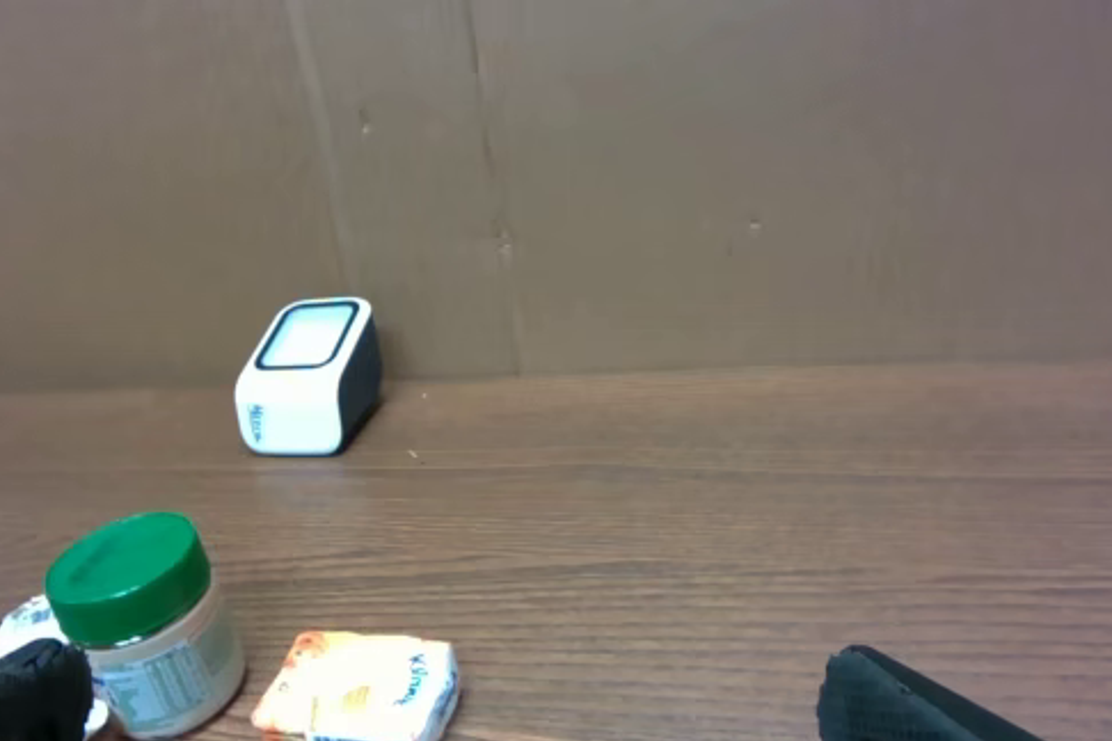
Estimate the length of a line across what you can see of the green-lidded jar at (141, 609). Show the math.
Physical span ≈ 10.1 cm
Opposite edges: (105, 525), (191, 727)
Span in pixels = sqrt((191 - 105)^2 + (727 - 525)^2) = 220 px
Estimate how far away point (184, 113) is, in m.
0.646
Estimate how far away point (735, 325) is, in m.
0.590
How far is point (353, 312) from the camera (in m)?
0.608
